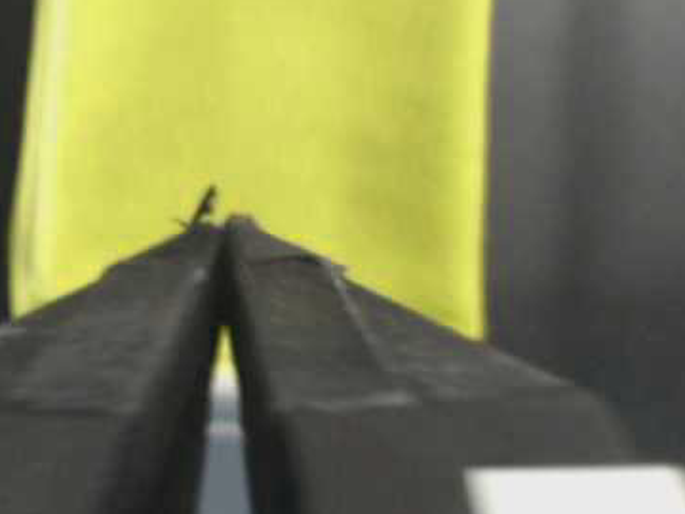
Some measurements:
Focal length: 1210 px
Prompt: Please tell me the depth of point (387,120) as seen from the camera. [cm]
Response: about 39.8cm

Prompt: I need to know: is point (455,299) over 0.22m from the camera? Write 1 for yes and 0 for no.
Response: 1

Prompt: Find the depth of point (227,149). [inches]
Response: about 15.4in

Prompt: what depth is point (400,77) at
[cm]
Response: about 40.1cm

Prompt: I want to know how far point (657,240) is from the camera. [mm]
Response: about 413mm

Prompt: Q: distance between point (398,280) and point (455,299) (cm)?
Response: about 2.0cm

